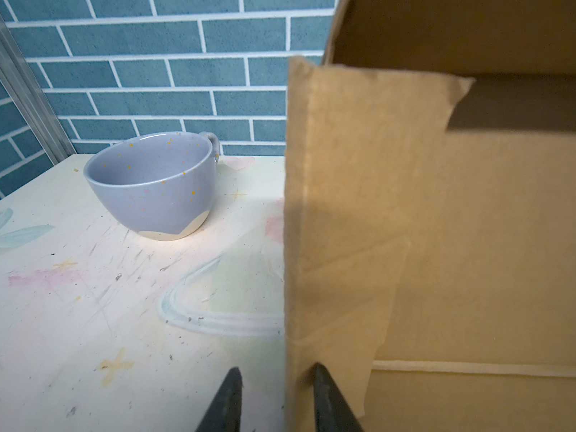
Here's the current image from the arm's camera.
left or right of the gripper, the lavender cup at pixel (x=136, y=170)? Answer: Easy: left.
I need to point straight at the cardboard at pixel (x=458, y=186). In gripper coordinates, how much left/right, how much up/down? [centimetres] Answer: It's 7.3 centimetres to the right and 5.9 centimetres up in the gripper's frame.
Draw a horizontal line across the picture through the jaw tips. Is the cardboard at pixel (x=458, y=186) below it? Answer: No.
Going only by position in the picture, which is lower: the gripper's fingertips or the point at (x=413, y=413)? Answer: The point at (x=413, y=413) is lower in the picture.
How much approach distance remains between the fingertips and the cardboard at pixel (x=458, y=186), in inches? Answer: 1.3 inches.
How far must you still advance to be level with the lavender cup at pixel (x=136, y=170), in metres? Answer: Estimated 0.226 metres.
